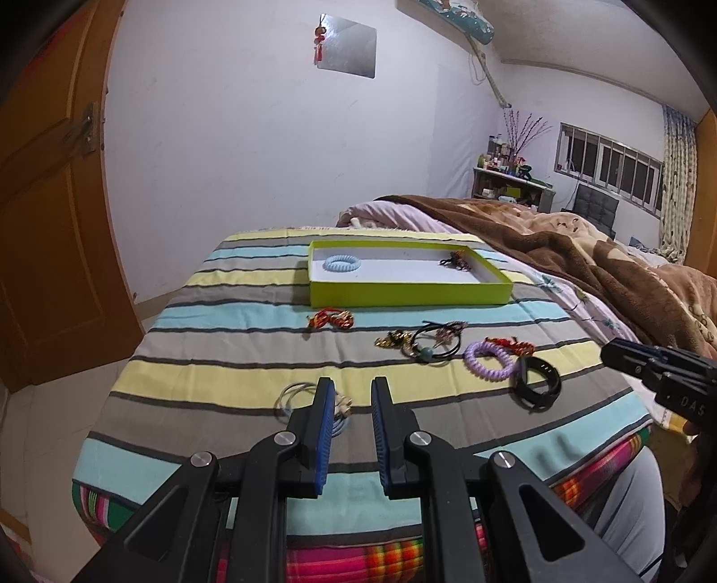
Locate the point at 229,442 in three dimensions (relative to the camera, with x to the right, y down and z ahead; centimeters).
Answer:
(-9.1, 9.3, 16.8)

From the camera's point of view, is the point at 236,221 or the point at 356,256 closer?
the point at 356,256

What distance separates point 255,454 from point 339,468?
0.115m

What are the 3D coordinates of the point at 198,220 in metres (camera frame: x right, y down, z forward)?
(-0.757, -0.447, 1.117)

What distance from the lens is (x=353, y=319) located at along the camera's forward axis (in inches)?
12.21

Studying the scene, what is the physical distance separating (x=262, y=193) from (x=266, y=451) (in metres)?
1.425

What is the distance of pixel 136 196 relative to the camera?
0.862 meters

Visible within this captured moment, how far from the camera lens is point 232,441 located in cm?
16.9

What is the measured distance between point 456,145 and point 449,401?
7.788ft

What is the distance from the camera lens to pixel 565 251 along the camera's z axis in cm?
63.6

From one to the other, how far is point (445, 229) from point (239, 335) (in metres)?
0.654

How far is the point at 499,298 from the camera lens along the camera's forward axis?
0.351 metres

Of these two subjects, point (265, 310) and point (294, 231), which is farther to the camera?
point (294, 231)

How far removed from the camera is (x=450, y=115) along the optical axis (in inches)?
66.31

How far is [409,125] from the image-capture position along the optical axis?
153.9 cm

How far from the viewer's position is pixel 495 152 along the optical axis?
2.157m

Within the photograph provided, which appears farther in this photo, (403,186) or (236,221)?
(403,186)
